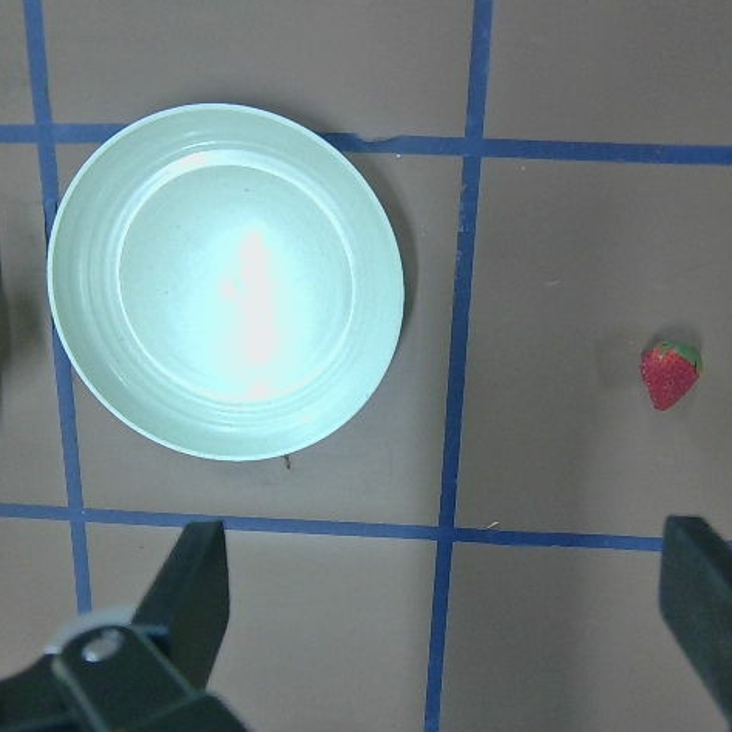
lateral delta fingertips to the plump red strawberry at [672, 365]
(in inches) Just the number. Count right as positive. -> 5.4
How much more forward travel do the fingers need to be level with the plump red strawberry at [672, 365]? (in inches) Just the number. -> 9.6
